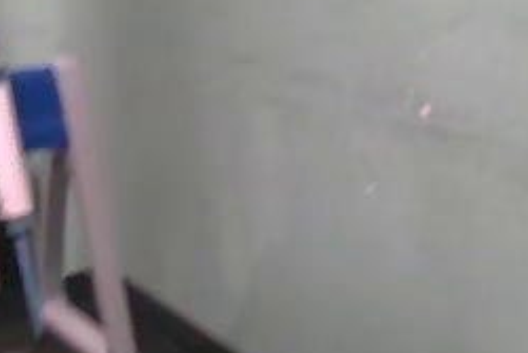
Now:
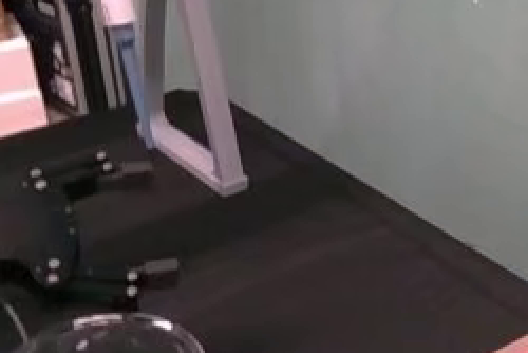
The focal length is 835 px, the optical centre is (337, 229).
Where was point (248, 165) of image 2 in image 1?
[142, 349]
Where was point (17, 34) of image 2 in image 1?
out of view
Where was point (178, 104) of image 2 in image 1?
[81, 286]
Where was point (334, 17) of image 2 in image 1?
[243, 202]
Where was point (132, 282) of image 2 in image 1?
out of view
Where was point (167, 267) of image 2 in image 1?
out of view
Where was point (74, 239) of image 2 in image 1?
out of view
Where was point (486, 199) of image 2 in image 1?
out of view
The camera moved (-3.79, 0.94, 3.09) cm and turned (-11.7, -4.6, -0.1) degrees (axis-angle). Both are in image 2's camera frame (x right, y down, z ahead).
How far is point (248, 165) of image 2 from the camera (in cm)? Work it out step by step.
In image 1: (142, 349)
Lens distortion: small
With the camera's turn undone = (142, 349) rotated by (11.7, 4.6, 0.1) degrees = (213, 177)
Shift in x = 213 − 248 = -35 px
Pixels from centre = 213 − 337 = -124 px
Depth = (focal length × move right − pixels from centre × move ahead) / shift = (835 × (-3.79) − (-124) × 3.09) / (-35) = (-3164.65 − (-383.16)) / (-35) = -2781.49 / (-35) = 79.5 cm
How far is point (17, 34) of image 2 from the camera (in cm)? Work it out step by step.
In image 1: out of view, so can't triangulate
Depth ≈ 178.7 cm
